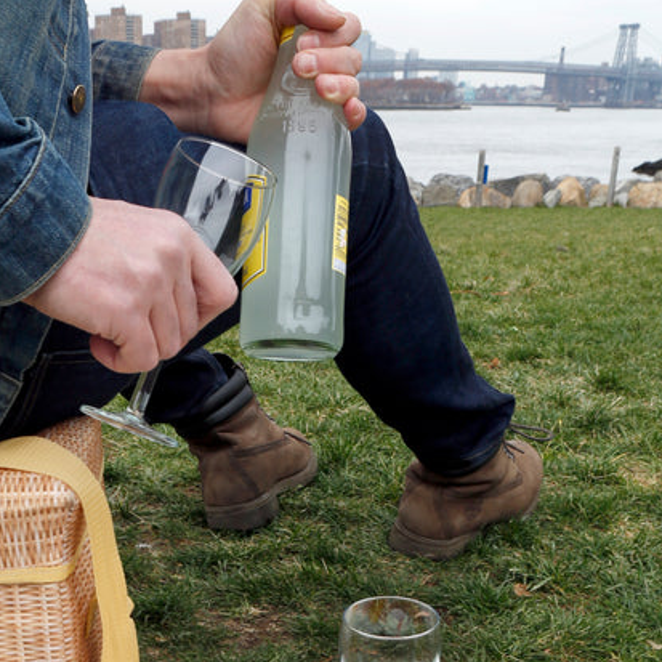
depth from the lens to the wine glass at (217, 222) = 3ft
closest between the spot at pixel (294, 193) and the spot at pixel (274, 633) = The spot at pixel (294, 193)
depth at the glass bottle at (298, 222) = 4ft
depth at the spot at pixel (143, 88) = 4ft
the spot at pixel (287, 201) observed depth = 4ft
